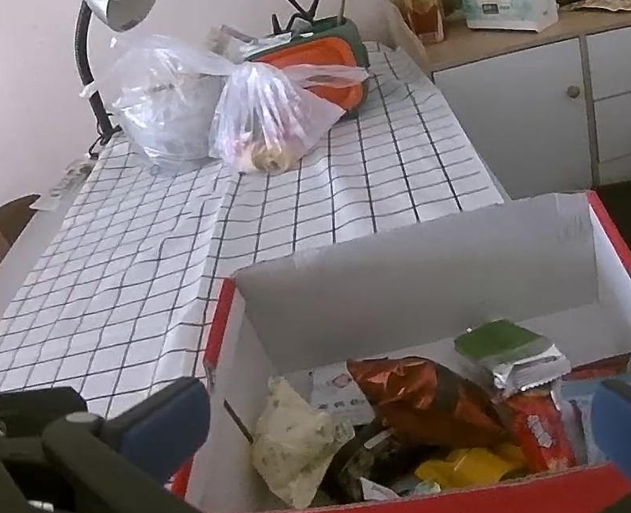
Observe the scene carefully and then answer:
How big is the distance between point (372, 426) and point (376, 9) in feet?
3.396

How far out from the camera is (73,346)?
62.9 cm

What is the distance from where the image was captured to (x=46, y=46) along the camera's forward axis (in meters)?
1.184

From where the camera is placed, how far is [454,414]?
1.073 feet

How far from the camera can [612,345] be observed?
1.257 feet

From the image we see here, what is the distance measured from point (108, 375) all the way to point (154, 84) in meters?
0.527

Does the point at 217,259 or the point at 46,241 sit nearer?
the point at 217,259

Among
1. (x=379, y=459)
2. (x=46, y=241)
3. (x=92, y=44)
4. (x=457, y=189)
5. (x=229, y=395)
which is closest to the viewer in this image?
(x=379, y=459)

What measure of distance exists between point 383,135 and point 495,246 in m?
0.438

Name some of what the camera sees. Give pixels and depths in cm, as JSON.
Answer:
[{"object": "brown bag", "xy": [423, 401], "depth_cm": 32.7}]

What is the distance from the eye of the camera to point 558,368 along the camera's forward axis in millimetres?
318

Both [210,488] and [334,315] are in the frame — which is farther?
[334,315]

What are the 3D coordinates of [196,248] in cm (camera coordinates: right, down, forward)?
(-14.6, -0.9, 71.2)

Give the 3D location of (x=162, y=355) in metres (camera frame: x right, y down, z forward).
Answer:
(-0.150, 0.095, 0.556)

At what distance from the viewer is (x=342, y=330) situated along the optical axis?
453 mm

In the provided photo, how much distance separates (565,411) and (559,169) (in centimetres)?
84.4

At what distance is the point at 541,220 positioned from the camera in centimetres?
38.9

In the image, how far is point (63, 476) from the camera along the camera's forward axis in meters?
0.078
